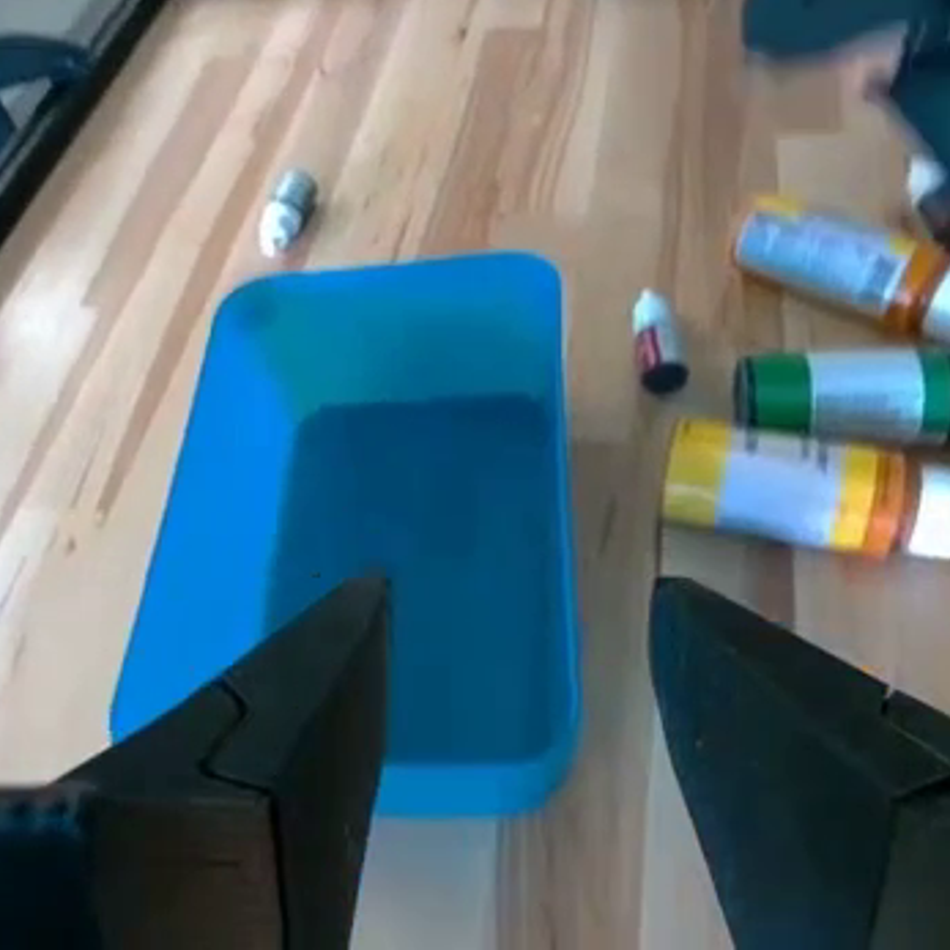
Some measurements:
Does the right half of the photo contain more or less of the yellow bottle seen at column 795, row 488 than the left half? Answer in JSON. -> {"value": "more"}
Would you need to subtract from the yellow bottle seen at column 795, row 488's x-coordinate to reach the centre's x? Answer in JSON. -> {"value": "yes"}
